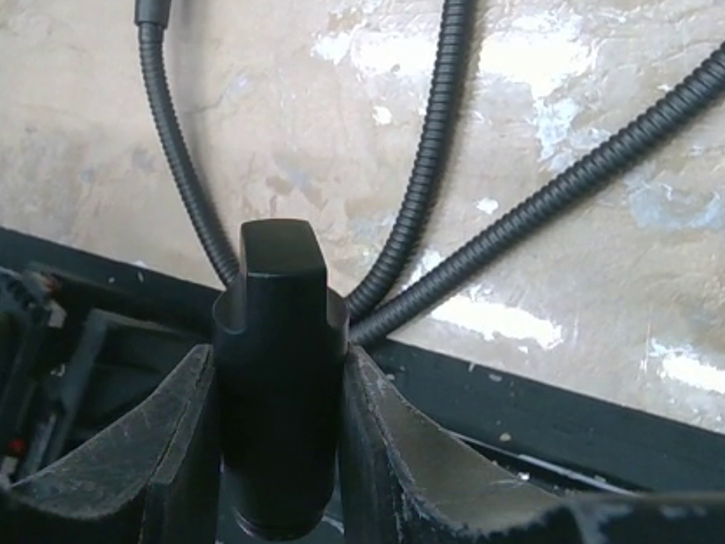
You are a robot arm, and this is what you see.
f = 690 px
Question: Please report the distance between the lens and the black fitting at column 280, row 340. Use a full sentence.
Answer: The black fitting at column 280, row 340 is at a depth of 117 millimeters.

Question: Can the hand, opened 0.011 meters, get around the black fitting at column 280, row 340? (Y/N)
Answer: N.

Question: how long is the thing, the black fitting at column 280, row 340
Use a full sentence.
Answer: At its longest, the black fitting at column 280, row 340 measures roughly 64 millimeters.

